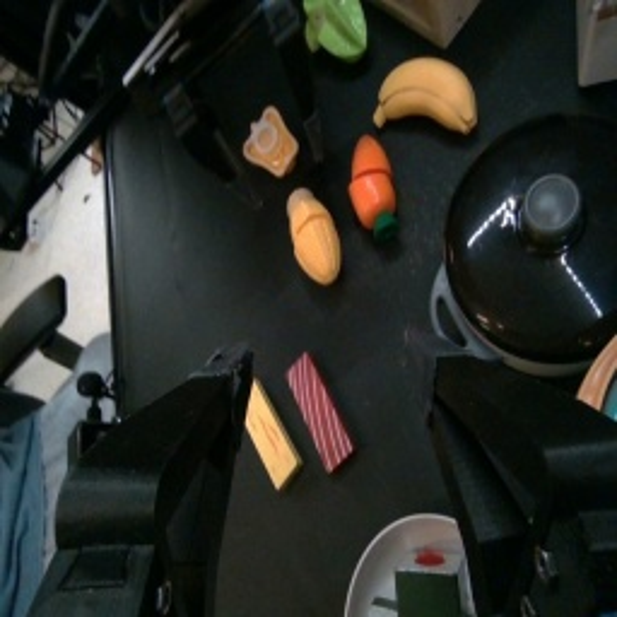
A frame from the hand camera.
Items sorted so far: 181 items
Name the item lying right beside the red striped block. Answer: A flat yellow block lies next to the red striped block.
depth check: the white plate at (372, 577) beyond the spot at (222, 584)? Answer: No
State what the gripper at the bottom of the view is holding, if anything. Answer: The gripper's jaws are open and it isn't holding anything.
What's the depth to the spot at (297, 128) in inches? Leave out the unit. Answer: 15.2
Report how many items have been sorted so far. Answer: 181 items
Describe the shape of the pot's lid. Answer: Round, with a knob in the middle
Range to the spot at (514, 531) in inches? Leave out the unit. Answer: 3.9
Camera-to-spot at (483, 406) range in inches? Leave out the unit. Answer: 3.6
